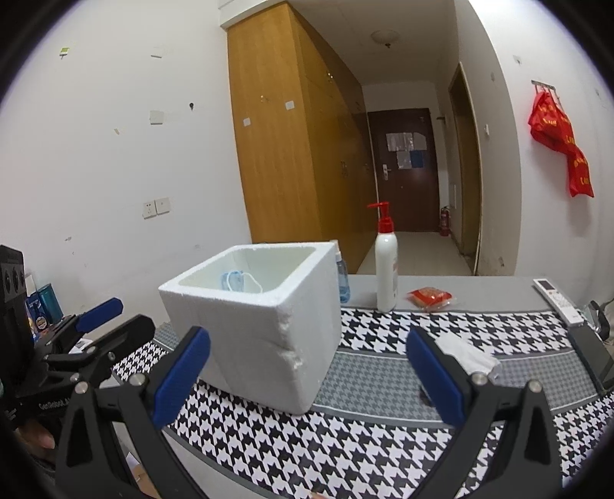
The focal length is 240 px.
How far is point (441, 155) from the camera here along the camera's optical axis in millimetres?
2962

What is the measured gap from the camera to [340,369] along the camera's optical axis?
12.01 inches

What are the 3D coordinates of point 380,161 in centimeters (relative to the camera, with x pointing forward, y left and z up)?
(342.8, -118.1, 161.3)

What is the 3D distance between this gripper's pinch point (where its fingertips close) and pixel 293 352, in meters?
0.09

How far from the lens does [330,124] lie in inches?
65.92

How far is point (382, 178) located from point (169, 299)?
3822 millimetres

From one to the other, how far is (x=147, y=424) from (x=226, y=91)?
1.97m

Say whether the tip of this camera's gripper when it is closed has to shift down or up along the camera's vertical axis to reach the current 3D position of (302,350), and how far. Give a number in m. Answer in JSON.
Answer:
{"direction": "down", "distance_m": 0.051}

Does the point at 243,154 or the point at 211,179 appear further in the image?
the point at 243,154

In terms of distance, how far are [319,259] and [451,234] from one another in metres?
3.56

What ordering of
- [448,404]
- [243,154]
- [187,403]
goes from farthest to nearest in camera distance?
[243,154]
[187,403]
[448,404]

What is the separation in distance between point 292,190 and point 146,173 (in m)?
0.93

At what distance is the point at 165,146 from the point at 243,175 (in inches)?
26.50

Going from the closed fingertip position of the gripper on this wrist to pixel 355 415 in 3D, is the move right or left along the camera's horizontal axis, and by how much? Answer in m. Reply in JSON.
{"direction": "right", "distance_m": 0.055}

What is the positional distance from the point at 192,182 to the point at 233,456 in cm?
140.5

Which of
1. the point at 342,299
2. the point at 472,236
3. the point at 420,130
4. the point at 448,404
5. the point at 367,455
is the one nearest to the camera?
the point at 448,404

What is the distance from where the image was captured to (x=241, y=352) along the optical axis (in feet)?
0.72

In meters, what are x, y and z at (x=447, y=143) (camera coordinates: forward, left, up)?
(2.634, -2.014, 1.692)

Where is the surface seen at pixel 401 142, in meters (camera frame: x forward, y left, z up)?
(3.169, -1.484, 1.870)

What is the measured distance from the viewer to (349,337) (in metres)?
0.37

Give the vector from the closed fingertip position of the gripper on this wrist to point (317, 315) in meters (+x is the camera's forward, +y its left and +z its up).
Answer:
(0.128, -0.010, -0.024)

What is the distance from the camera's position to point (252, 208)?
169.7cm

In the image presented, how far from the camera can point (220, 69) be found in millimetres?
1252

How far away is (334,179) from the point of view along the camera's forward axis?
1776mm

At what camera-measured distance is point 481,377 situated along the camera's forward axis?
6.1cm

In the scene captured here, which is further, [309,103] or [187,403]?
[309,103]

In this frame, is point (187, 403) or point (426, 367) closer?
point (426, 367)
